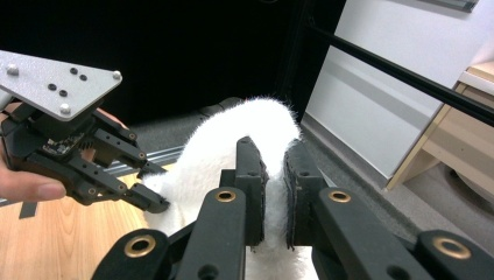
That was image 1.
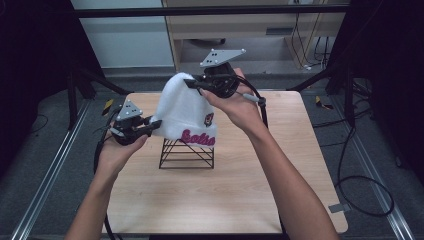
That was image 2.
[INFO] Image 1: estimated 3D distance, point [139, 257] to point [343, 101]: 1.62 metres
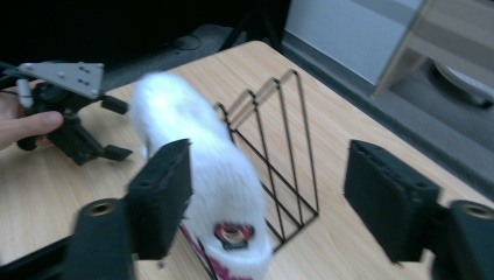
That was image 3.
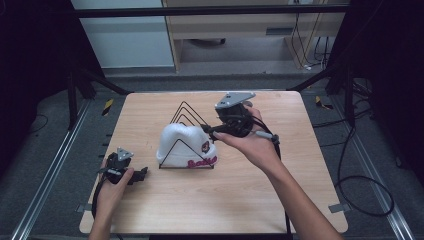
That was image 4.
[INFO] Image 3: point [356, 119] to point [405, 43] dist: 1.02 metres
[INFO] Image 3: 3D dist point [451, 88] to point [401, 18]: 0.73 metres
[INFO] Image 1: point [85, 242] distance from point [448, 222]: 1.61 metres
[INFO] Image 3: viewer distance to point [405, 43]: 1.21 metres
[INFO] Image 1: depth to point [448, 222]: 1.31 metres
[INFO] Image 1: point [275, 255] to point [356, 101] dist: 1.53 metres
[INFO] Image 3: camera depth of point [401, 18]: 1.16 metres
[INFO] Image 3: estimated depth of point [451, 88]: 1.56 metres
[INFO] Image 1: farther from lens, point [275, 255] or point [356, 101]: point [356, 101]
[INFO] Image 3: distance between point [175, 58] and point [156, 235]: 1.66 metres
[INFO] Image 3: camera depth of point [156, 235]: 0.07 metres
